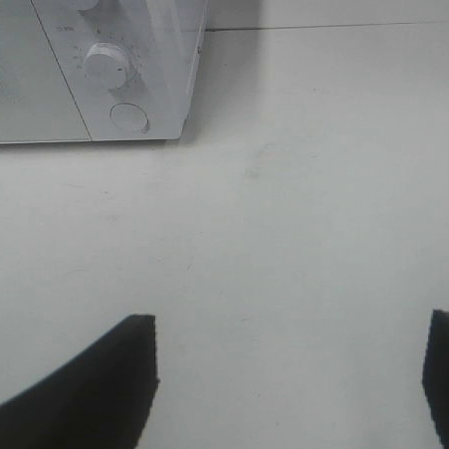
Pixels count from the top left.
(1) How far does the small round button at column 127, row 116 sit to either side of the jaws?
Solution: Roughly 153 millimeters to the left for the small round button at column 127, row 116.
(2) If the hand keeps moving straight where it points, how far until the fingertips are level with the small round button at column 127, row 116?
Solution: Still 399 millimeters.
